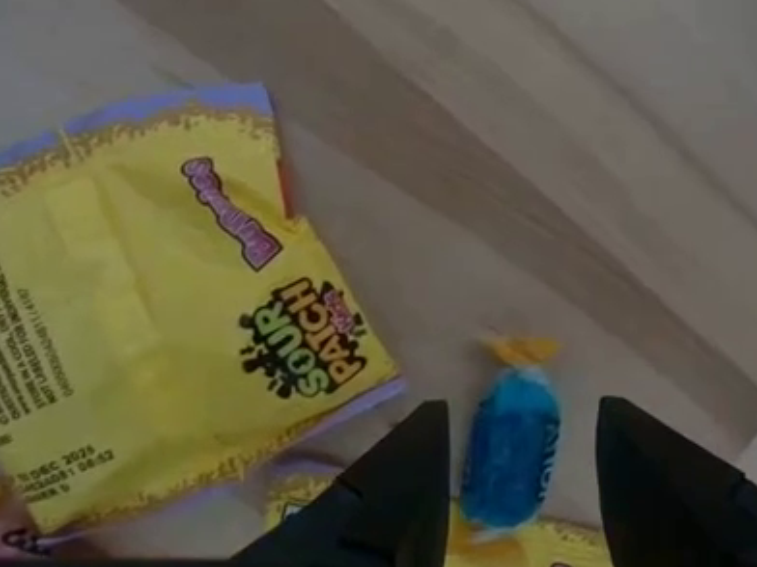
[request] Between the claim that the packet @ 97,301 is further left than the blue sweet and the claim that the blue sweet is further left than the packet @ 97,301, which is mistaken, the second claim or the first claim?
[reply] The second claim.
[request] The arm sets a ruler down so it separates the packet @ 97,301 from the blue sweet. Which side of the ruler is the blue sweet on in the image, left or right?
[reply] Right.
